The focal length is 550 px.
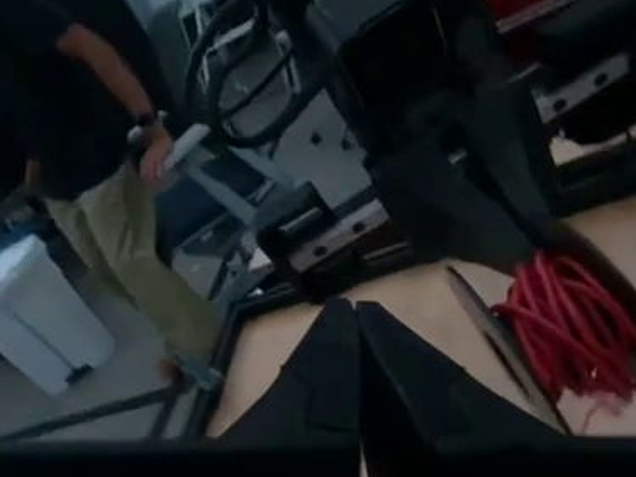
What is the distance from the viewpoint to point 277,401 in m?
0.066

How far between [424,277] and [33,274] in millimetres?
2072

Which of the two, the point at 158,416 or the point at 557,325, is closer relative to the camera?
the point at 557,325

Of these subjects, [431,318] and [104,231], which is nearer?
[431,318]

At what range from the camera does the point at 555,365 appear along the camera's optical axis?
15.0 centimetres

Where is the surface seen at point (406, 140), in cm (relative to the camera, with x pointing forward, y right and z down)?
(22.3, 3.6, -4.0)

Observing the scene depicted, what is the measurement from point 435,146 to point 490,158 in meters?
0.022

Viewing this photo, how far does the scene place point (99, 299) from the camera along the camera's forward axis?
10.063 ft

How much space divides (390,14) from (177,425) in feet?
6.143

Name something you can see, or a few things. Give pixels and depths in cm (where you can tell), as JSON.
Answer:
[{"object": "person", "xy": [41, 107]}, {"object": "coil", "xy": [567, 328], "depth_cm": 14.8}]

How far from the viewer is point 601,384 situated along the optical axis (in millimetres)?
151

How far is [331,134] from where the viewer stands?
3.346 metres

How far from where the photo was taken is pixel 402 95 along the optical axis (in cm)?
23.3

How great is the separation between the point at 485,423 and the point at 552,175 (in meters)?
0.158

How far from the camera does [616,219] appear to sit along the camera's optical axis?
517mm

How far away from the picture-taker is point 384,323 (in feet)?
0.302

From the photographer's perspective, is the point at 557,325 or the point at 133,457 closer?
the point at 133,457

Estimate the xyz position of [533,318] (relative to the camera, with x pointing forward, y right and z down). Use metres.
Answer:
(0.152, 0.060, 0.022)
